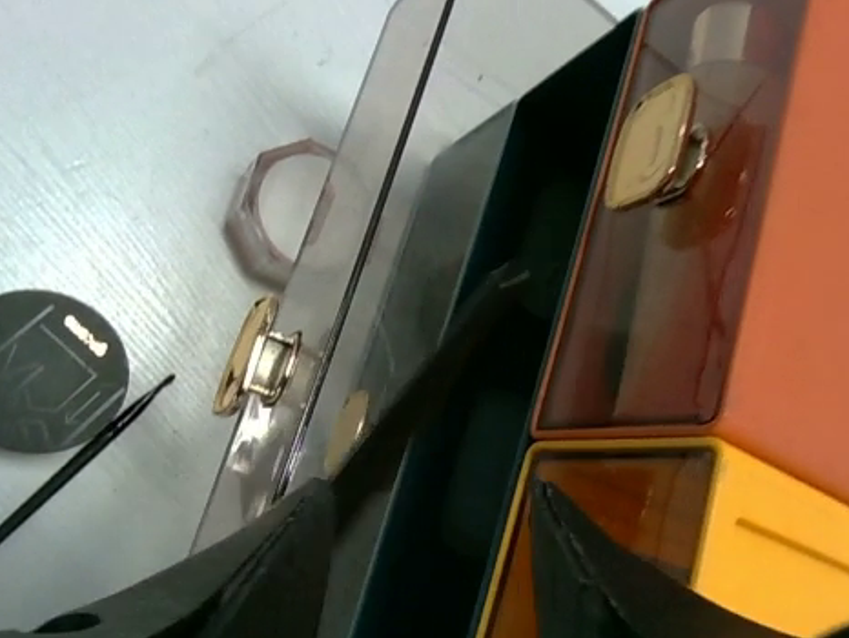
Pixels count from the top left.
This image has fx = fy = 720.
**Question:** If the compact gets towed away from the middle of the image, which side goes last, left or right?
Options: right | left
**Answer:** right

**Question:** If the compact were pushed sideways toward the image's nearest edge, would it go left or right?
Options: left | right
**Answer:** left

